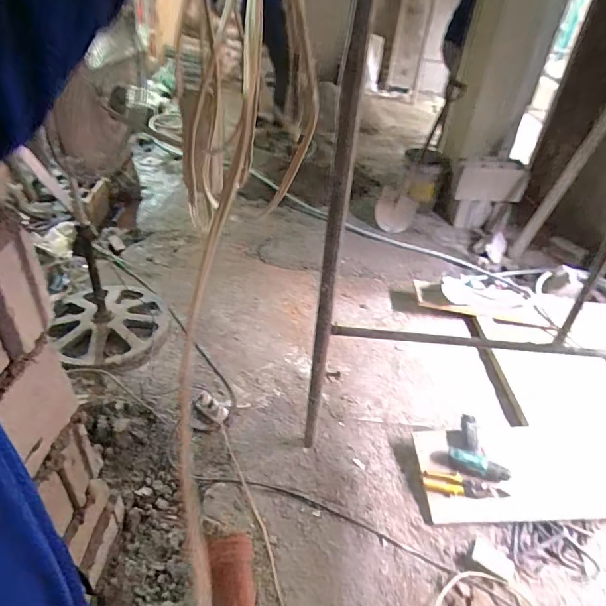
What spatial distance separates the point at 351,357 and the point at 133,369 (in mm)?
833

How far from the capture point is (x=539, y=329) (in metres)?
2.019

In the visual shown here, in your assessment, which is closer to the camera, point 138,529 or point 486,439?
point 138,529

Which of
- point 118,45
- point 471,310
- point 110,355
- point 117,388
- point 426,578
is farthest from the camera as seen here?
point 471,310

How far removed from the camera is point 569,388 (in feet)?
5.642

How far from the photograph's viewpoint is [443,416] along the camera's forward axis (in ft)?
5.193

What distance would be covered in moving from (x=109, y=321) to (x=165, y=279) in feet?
1.393

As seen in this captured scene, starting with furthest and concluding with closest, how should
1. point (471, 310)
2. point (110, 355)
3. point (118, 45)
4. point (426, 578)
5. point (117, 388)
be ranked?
point (471, 310), point (110, 355), point (117, 388), point (118, 45), point (426, 578)

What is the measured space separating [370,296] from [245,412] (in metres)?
0.924

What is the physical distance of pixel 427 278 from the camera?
223.3 centimetres

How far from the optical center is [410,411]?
5.273ft

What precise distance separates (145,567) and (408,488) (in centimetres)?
76.8

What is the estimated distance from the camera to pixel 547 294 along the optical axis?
2.282 m

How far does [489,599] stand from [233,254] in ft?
6.157

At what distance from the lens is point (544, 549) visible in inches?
48.11

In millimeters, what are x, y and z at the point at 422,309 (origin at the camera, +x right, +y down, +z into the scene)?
(556, 29, 2095)

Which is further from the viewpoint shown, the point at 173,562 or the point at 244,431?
the point at 244,431

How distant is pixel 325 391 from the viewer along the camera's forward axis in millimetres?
1640

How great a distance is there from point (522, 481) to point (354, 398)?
1.918 feet

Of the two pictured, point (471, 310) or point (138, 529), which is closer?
point (138, 529)

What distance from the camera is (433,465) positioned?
1.364 m

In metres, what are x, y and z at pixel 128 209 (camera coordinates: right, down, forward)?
(-1.026, -0.553, 2.646)

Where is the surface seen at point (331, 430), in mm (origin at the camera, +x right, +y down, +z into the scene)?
(95, 429, 1509)
